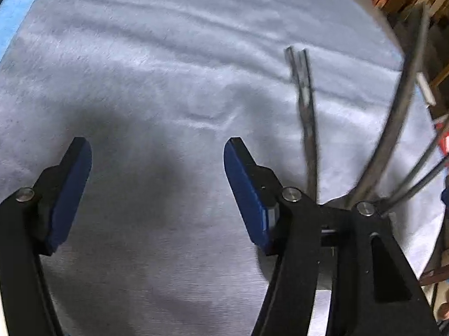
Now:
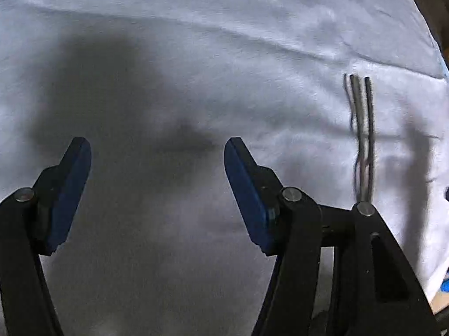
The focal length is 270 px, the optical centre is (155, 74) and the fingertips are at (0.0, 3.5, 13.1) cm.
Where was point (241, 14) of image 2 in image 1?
[204, 8]
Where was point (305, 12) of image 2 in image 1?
[255, 11]
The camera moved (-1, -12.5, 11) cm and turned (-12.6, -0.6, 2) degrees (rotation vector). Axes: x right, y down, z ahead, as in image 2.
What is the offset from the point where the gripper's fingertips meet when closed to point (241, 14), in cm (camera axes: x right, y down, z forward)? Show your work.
Match in image 1: (204, 8)
Lens distortion: small
With the camera's turn undone = (204, 8) rotated by (12.6, 0.6, -2) degrees = (208, -62)
Disparity in y = -62 − 14 = -76 px
Pixels from centre = -62 − 74 = -136 px
Depth = (focal length × move down − pixels from centre × move ahead) / disparity = (270 × (-12.5) − (-136) × 11) / (-76) = (-3375 − (-1496)) / (-76) = -1879 / (-76) = 24.7 cm
Right of the camera ≈ 8.3 cm
Down from the camera ≈ -5.8 cm
Offset = (right, down, depth) − fingertips = (8.3, -5.8, 24.7) − (0.0, 3.5, 13.1) = (8.3, -9.3, 11.6) cm
Is that point where the fingertips would close? no
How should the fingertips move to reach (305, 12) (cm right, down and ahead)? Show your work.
Match in image 1: (255, 11)
Lens distortion: large, but it has little effect on this depth
With the camera's turn undone = (255, 11) rotated by (12.6, 0.6, -2) degrees = (263, -61)
Disparity in y = -61 − 12 = -73 px
Pixels from centre = -61 − 74 = -135 px
Depth = (focal length × move down − pixels from centre × move ahead) / disparity = (270 × (-12.5) − (-135) × 11) / (-73) = (-3375 − (-1485)) / (-73) = -1890 / (-73) = 25.9 cm
Right of the camera ≈ 16.6 cm
Down from the camera ≈ -6.9 cm
Offset = (right, down, depth) − fingertips = (16.6, -6.9, 25.9) − (0.0, 3.5, 13.1) = (16.6, -10.4, 12.8) cm
Is that point where the fingertips would close? no
